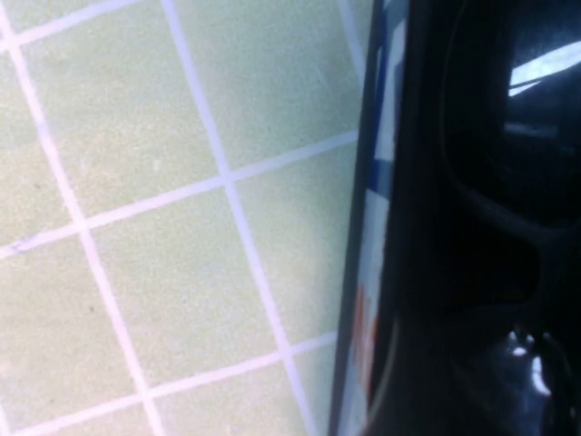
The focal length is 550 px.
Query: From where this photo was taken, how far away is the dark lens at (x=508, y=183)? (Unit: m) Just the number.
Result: 0.117
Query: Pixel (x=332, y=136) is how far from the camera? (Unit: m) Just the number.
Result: 0.140
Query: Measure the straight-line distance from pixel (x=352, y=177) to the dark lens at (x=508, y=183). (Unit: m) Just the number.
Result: 0.039
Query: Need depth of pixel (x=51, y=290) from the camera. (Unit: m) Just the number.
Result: 0.149
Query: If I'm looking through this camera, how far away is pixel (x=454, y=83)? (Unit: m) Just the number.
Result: 0.118
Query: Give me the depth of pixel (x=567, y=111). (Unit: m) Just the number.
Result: 0.115
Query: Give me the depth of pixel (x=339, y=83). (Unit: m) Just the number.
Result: 0.139
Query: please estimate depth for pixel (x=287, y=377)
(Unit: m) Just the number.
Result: 0.150
